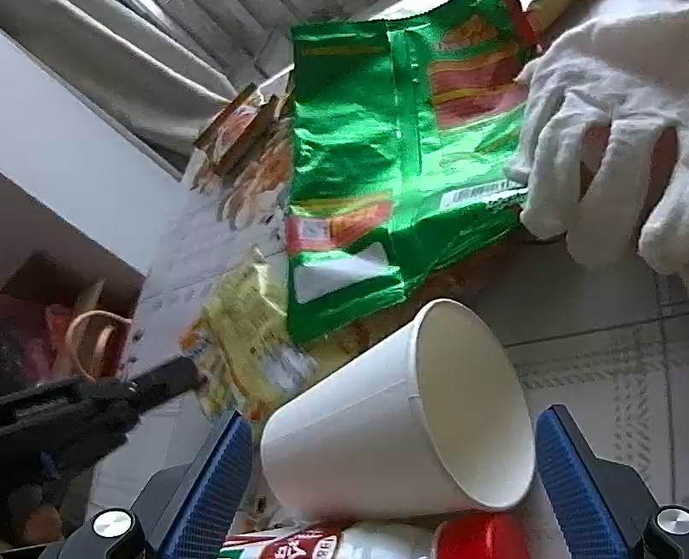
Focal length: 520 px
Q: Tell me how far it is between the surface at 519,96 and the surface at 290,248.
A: Around 0.150 metres
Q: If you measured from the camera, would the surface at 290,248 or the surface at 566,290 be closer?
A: The surface at 566,290
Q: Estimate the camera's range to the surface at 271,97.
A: Around 0.483 metres
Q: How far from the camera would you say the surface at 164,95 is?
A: Around 1.176 metres
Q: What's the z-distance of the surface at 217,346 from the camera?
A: Around 0.279 metres
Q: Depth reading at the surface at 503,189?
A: Around 0.212 metres
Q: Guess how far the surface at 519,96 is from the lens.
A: Around 0.264 metres
